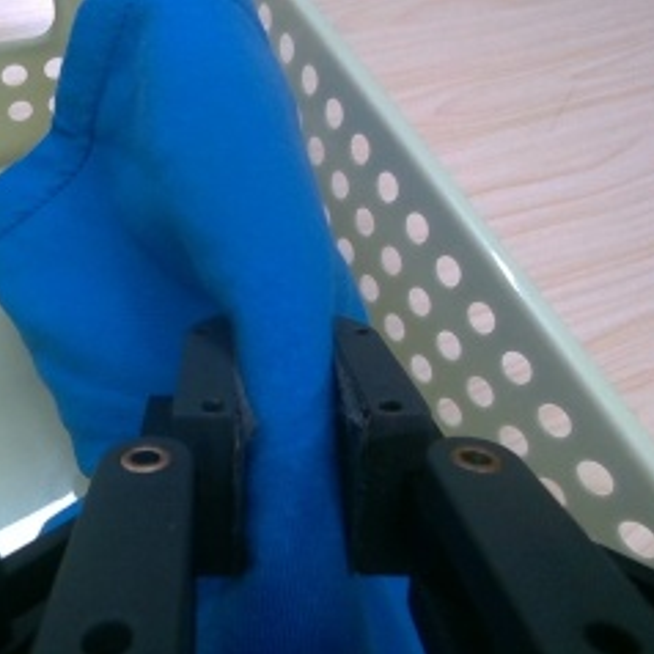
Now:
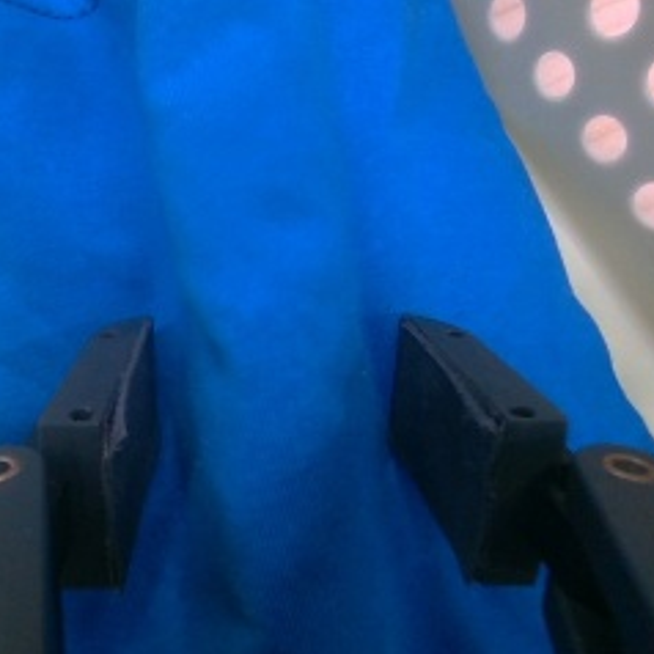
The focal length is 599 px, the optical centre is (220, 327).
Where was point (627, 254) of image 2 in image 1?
hidden
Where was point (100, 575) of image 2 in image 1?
on the gripper
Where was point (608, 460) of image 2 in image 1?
on the gripper
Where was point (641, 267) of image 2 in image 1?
hidden
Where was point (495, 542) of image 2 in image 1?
on the gripper
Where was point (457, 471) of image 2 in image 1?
on the gripper
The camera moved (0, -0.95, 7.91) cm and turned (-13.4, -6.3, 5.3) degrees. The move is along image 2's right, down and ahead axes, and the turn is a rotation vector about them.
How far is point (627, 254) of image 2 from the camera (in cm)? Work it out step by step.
In image 1: hidden, so can't triangulate
Depth by eye ~ 11.4 cm
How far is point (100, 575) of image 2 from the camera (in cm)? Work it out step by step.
In image 1: it moves with the camera, so can't triangulate
Depth by eye ~ 6.8 cm
